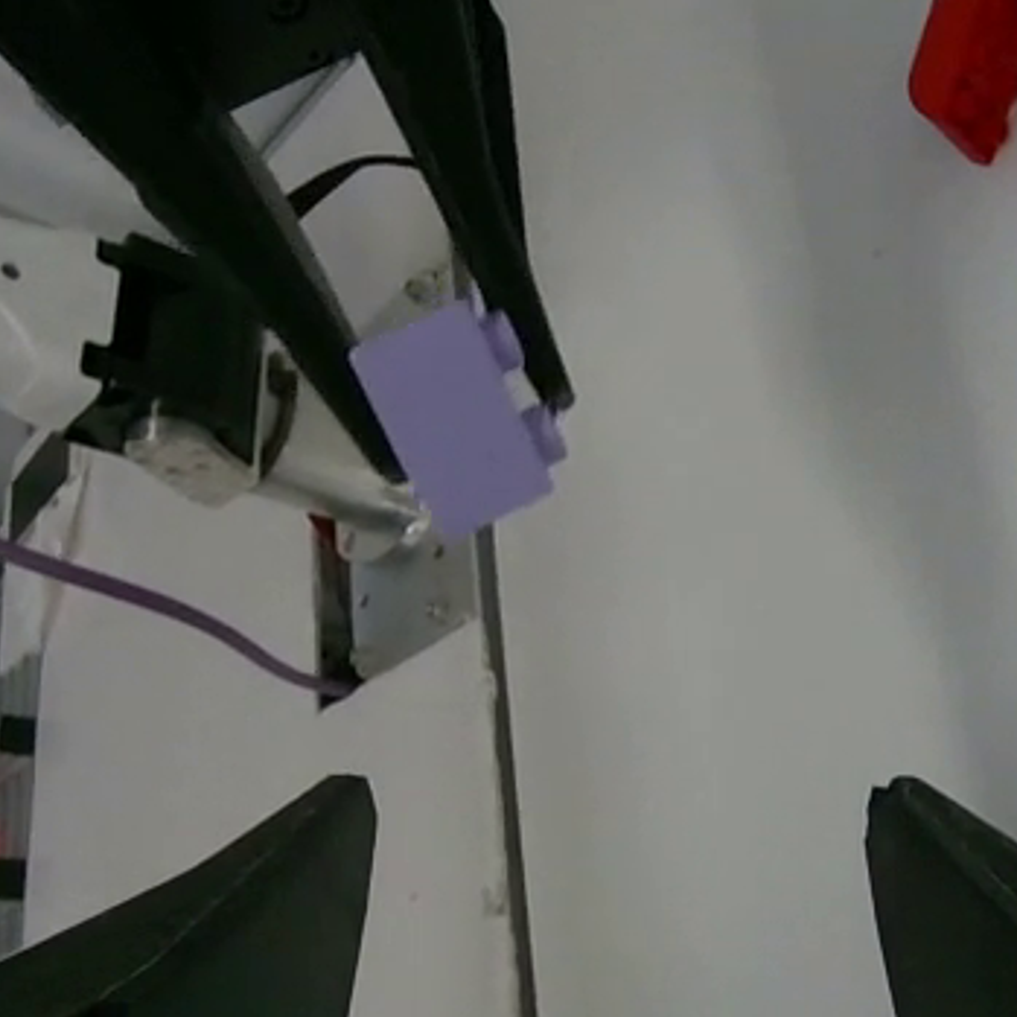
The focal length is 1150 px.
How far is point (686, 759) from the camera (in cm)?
40.5
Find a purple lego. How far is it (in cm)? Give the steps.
Position in the image: (458, 423)
Edges: (414, 315), (511, 511)
Apparent size = √((511 − 414)² + (511 − 315)²) = 219 px
True size ≈ 3.2 cm
Distance = focal length × true size ÷ apparent size = 1150 × 3.2 ÷ 219 = 16.8 cm
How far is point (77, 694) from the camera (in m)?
0.812
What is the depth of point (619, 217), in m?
0.495
